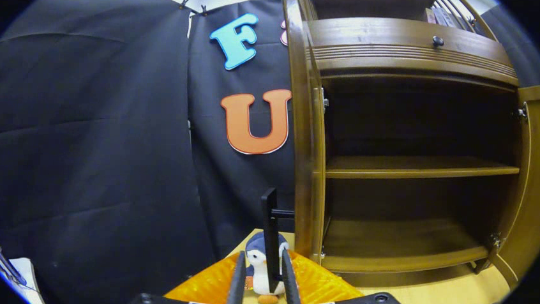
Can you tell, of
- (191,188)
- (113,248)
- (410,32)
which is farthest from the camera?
(191,188)

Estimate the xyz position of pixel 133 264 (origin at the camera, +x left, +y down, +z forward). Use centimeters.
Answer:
(54.3, 49.2, 54.9)

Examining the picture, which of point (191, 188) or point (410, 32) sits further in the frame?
point (191, 188)

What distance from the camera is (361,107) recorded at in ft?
1.963

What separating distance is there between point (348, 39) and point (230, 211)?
91.6 cm

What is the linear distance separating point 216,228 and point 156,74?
856mm

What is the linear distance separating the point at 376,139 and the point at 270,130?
41.1 centimetres

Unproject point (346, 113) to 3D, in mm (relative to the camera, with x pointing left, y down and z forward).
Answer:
(-248, -144, 618)

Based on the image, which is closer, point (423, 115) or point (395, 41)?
point (395, 41)

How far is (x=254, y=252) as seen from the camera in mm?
384

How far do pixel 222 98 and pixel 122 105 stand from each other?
42.9 cm

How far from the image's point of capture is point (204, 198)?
2.930 ft

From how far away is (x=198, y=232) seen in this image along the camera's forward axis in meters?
0.799

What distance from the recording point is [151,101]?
66.4cm

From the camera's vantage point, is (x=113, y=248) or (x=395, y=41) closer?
(x=395, y=41)

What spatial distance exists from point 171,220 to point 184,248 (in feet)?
0.560

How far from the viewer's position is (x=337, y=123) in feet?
2.081

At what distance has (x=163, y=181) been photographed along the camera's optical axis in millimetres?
699

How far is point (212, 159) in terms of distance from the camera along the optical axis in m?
0.883

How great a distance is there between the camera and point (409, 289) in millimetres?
321

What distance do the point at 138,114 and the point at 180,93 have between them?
21.0cm

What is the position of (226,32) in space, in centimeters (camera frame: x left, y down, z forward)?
(21.8, -68.3, 84.3)

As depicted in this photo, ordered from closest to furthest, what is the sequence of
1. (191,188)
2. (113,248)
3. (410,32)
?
(410,32), (113,248), (191,188)
